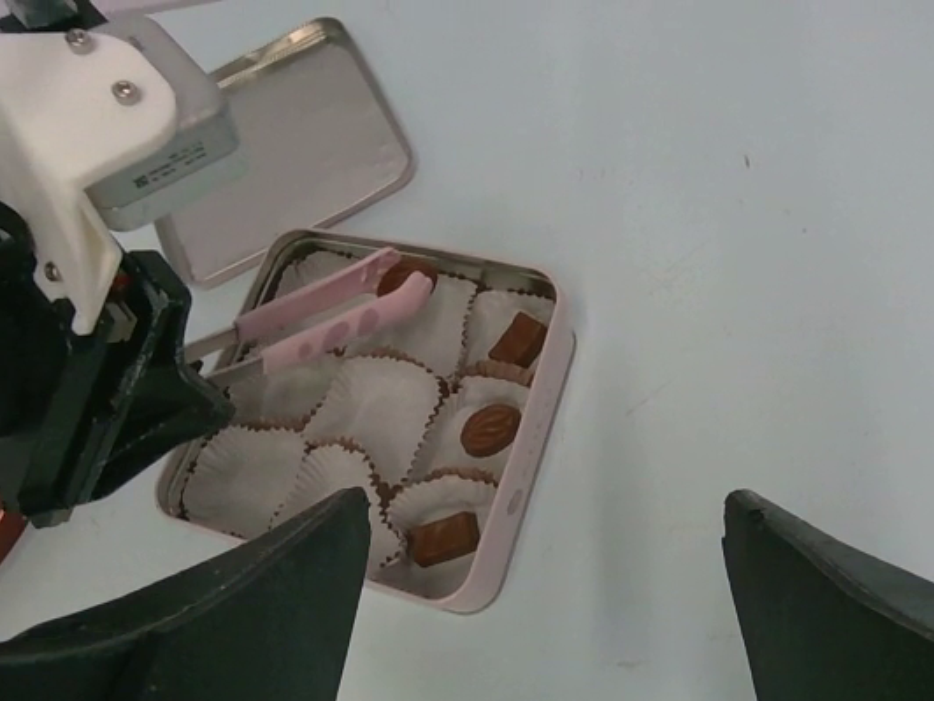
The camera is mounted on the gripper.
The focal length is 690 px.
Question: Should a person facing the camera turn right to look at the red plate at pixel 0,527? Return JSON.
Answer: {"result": "yes"}

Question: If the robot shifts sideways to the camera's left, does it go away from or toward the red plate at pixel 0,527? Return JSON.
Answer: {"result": "toward"}

